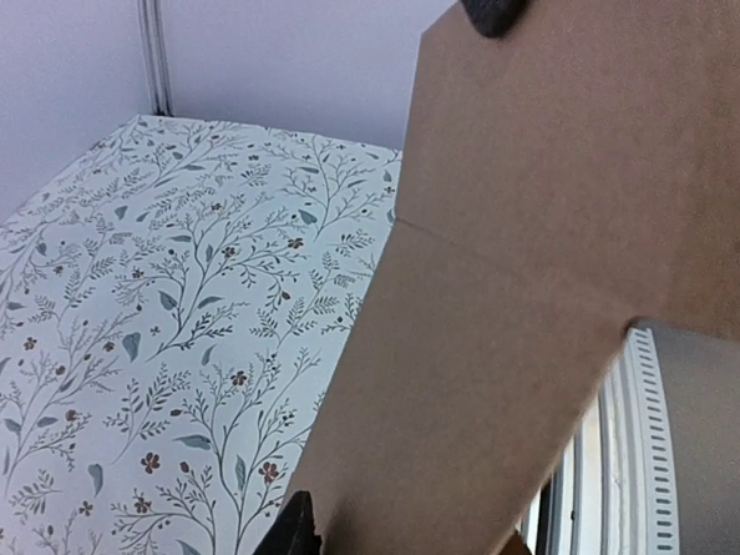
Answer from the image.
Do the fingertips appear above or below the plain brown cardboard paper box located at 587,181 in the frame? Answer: Below.
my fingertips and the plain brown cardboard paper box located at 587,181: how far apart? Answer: 0.086 m.
